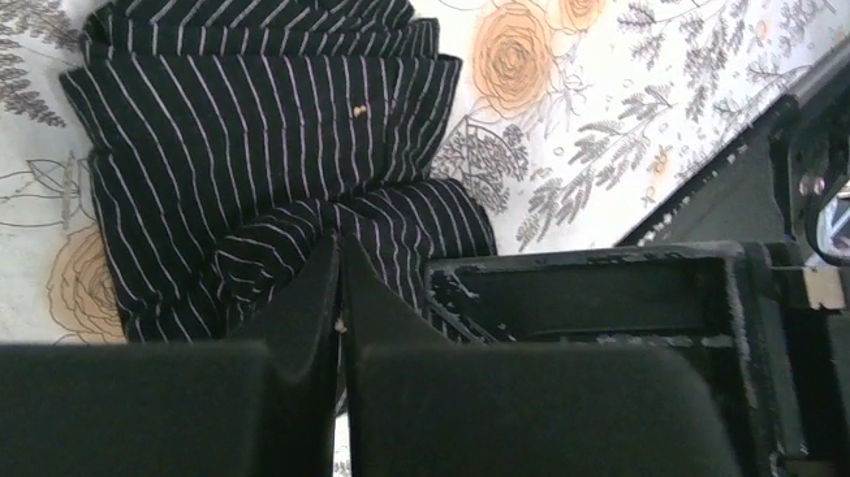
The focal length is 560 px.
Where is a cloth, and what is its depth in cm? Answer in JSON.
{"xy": [260, 90], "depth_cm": 15.1}
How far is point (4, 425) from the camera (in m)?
0.031
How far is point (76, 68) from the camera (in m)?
0.133
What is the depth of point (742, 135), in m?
0.297
